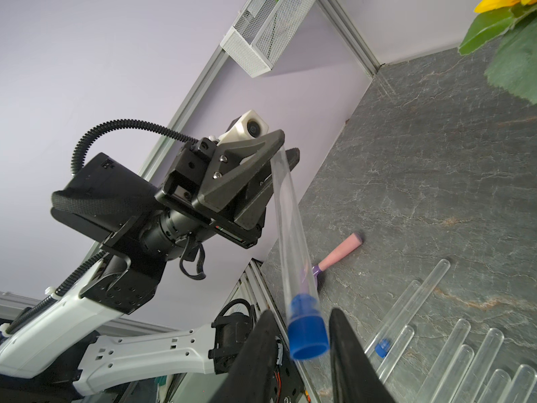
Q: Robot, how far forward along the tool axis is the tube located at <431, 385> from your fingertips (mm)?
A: approximately 89 mm
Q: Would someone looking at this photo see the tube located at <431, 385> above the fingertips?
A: no
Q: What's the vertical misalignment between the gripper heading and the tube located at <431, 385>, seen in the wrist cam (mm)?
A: down by 227 mm
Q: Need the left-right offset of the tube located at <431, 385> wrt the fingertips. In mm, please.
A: right by 159 mm
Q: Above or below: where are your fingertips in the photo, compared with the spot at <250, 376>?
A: above
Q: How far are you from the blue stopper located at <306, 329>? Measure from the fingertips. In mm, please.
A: approximately 15 mm
